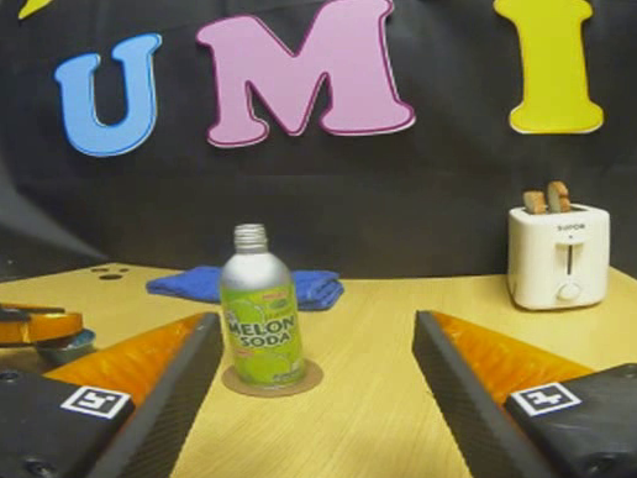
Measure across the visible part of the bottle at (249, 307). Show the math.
True size ≈ 6.2 cm
Edge pixels: (223, 311), (296, 301)
Size in pixels = √((296 − 223)² + (311 − 301)²) = 74 px
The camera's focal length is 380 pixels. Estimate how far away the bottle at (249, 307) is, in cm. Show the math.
Depth = focal length × true size ÷ size in pixels = 380 × 6.2 ÷ 74 = 31.8 cm
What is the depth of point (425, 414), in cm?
24.2
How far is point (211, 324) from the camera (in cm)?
13.4
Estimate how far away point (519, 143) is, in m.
0.546
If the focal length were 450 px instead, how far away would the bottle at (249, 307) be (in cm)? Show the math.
Depth = focal length × true size ÷ size in pixels = 450 × 6.2 ÷ 74 = 37.7 cm
